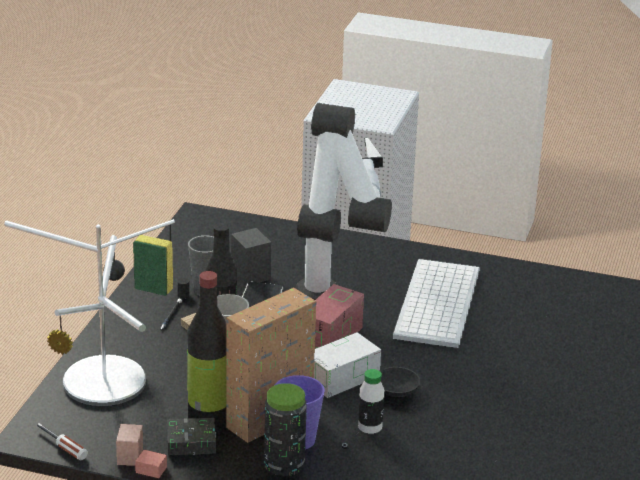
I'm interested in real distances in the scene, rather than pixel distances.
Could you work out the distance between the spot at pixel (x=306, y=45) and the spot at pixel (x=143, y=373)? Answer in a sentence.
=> From the spot at pixel (x=306, y=45) to the spot at pixel (x=143, y=373) it is 12 feet.
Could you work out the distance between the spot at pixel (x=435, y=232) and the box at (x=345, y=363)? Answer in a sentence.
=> From the spot at pixel (x=435, y=232) to the box at (x=345, y=363) it is 7 feet.
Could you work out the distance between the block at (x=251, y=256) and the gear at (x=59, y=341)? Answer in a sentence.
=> From the block at (x=251, y=256) to the gear at (x=59, y=341) it is 2 feet.
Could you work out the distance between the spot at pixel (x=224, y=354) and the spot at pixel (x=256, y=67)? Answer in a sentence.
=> From the spot at pixel (x=224, y=354) to the spot at pixel (x=256, y=67) it is 12 feet.
